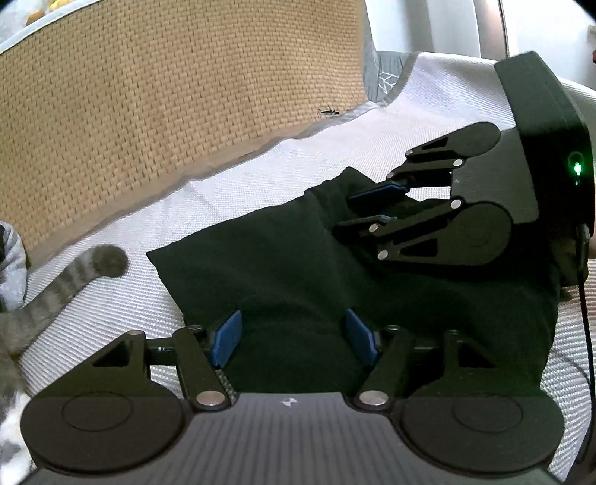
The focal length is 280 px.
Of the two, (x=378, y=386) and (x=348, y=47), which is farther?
(x=348, y=47)

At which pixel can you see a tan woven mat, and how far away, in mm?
[167, 97], 403 mm

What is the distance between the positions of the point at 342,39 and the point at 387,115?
23.8 cm

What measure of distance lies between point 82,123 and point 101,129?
0.042 metres

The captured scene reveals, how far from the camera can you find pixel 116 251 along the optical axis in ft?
0.891

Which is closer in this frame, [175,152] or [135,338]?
[135,338]

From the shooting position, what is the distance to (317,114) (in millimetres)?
538

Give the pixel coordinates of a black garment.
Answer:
[282,269]

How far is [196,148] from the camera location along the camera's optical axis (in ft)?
1.477

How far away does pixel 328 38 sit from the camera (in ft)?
1.675

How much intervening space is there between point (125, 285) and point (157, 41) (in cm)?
43.9

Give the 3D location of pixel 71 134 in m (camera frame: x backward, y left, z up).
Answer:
(-0.338, 0.394, 0.199)

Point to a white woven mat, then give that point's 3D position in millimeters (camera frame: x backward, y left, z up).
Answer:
(231,194), at (-357, 83, 70)

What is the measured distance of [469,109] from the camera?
45.2cm

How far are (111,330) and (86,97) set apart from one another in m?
0.417

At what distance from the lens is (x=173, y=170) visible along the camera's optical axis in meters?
0.439

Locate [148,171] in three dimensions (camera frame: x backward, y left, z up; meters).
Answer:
(-0.422, 0.253, 0.133)

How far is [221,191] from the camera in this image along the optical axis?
371mm

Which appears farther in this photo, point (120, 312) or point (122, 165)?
point (122, 165)

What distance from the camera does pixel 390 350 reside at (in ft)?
0.276
